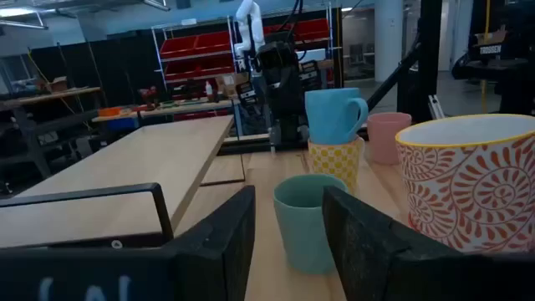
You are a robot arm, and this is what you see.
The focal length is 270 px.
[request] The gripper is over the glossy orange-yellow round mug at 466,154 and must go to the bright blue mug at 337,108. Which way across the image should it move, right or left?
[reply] left
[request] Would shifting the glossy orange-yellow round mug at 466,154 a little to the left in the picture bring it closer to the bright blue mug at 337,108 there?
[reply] yes
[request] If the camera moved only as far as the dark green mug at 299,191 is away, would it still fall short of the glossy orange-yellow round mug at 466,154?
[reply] no
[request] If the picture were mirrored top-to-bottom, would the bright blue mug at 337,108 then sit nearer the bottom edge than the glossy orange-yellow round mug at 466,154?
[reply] yes
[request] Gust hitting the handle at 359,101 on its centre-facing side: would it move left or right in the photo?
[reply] right
